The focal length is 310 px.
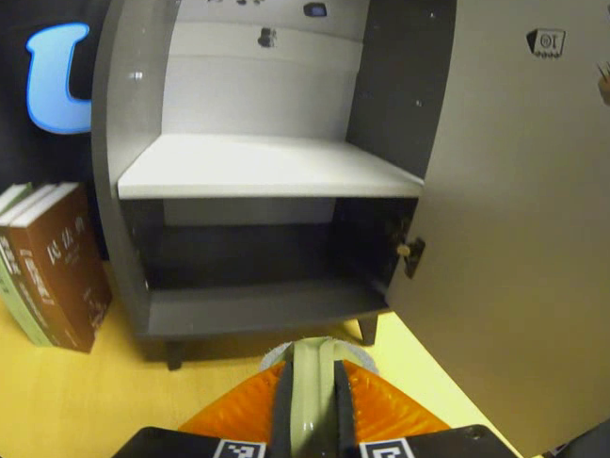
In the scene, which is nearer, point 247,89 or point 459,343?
point 459,343

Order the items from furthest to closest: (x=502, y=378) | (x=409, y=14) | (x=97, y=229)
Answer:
(x=97, y=229)
(x=409, y=14)
(x=502, y=378)

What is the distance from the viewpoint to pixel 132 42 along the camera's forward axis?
204 mm

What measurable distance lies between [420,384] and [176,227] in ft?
1.76

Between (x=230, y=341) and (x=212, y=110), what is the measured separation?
1.519 ft

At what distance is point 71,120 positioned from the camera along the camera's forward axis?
0.47 meters

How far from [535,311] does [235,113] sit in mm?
562

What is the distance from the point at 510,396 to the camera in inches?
8.28

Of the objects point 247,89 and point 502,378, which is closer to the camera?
point 502,378

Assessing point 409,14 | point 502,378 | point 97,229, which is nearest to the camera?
point 502,378

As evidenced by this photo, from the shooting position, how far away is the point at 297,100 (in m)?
0.53

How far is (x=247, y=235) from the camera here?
0.54 m

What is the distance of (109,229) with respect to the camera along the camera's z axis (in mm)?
248

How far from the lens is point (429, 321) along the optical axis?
0.35 m

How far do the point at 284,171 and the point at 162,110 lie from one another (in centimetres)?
30.9

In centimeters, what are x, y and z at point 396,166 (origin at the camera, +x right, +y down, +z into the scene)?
(13.9, -10.8, 43.3)

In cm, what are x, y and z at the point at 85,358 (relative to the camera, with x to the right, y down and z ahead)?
(-35.6, 24.0, 34.9)

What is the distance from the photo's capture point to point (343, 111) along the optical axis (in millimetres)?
562

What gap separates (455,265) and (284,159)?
0.856 feet

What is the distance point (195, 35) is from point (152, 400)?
26.46 inches

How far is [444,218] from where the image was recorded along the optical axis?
327 millimetres

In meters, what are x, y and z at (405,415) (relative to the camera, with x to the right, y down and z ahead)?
(0.033, 0.072, 0.080)
